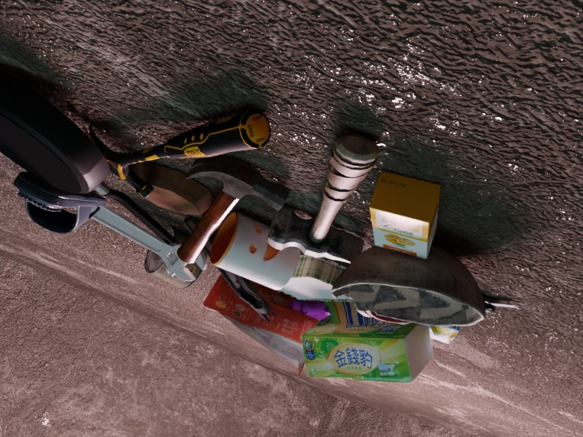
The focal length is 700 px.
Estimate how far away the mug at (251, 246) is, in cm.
99.9
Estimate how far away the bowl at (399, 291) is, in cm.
83.8
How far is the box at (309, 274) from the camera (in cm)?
111.3
